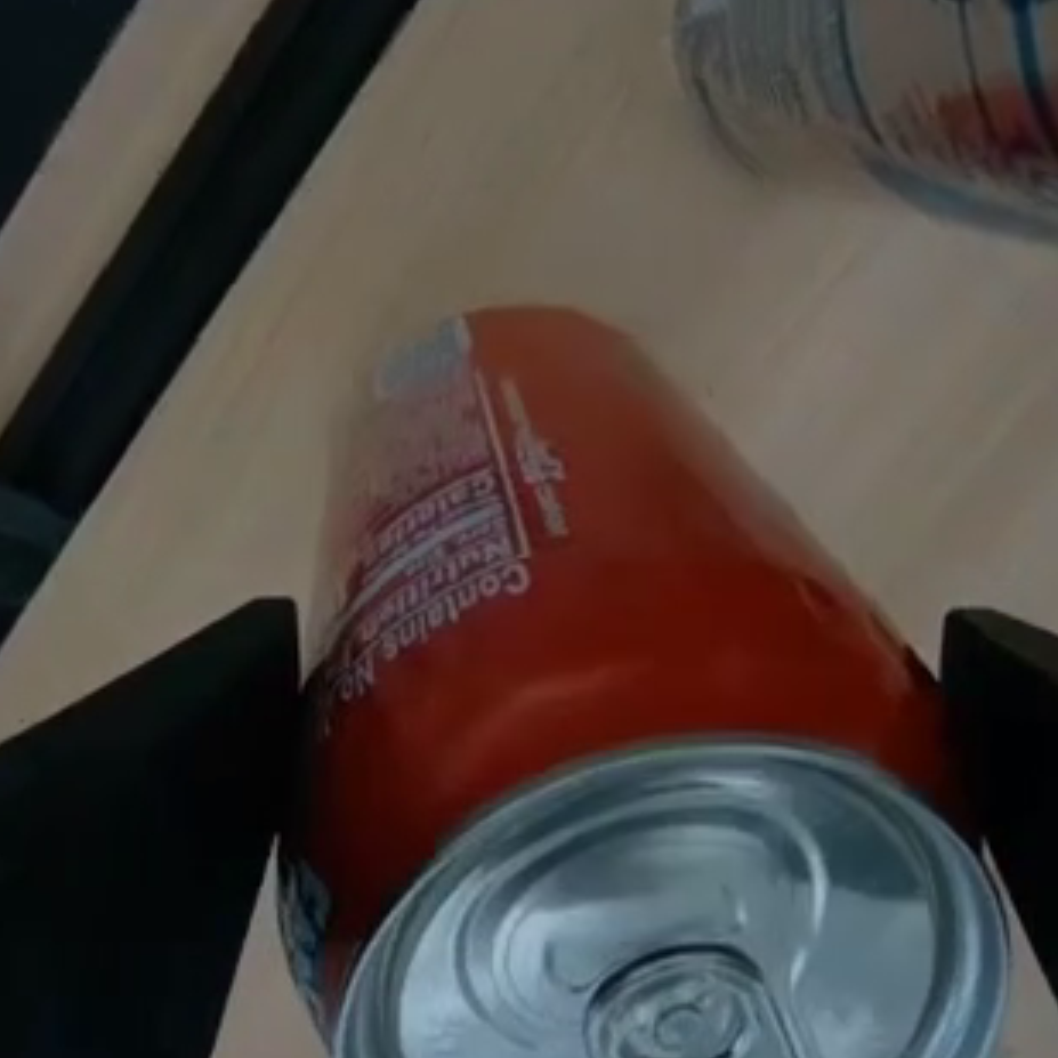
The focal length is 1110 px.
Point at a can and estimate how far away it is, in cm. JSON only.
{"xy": [631, 874], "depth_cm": 8.0}
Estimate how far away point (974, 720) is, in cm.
10.4
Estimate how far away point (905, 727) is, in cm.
8.3
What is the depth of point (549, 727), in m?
0.08
